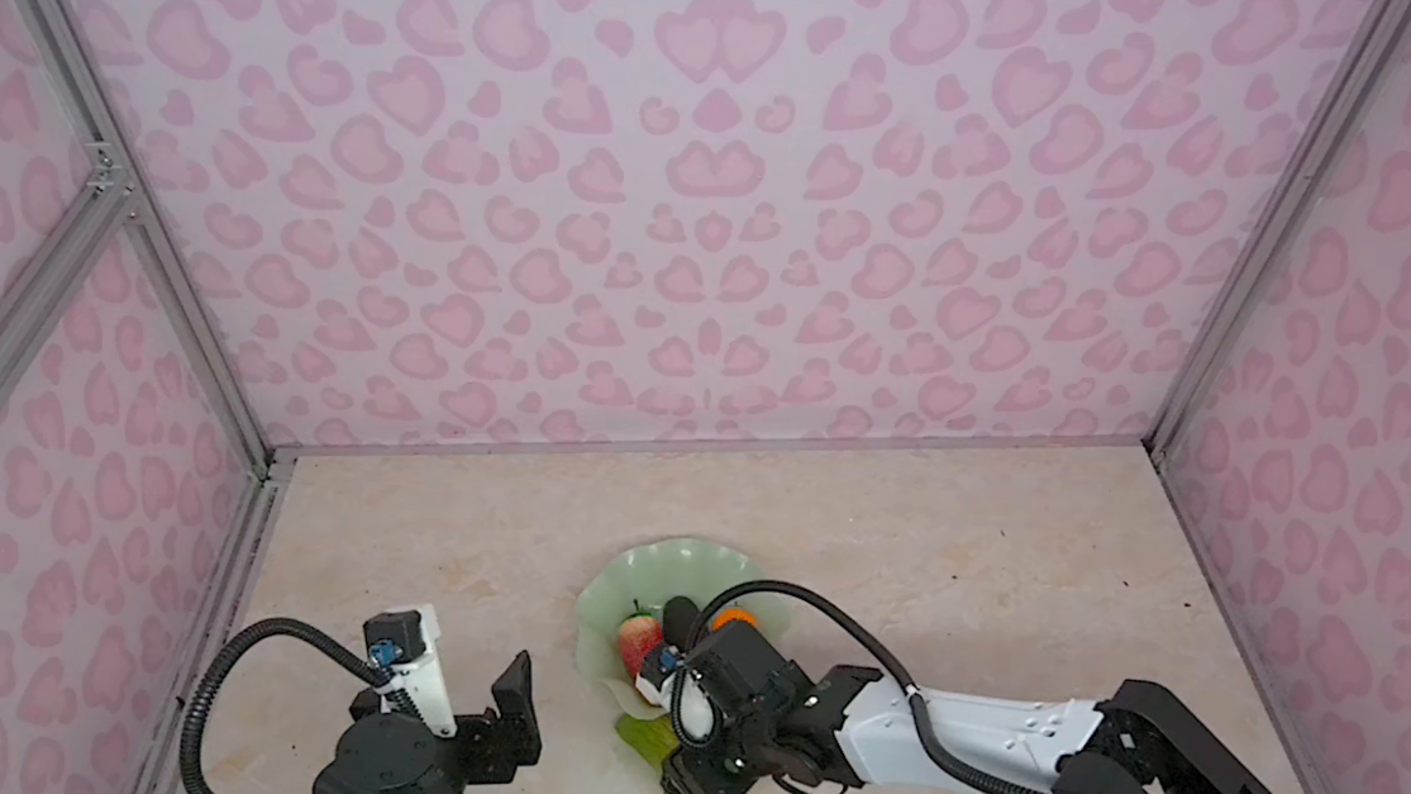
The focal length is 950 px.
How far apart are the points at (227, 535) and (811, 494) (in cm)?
74.6
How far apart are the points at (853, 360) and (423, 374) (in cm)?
53.3
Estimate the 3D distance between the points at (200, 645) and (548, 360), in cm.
52.9
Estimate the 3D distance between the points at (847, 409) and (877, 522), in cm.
16.5
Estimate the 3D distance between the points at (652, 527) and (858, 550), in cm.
25.0
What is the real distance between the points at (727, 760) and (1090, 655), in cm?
48.4
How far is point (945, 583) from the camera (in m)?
1.10
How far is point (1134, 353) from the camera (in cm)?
116.9
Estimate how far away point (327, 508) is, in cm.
119.2
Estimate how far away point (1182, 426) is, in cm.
121.8
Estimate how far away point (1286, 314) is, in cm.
103.8
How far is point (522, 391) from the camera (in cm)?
120.1
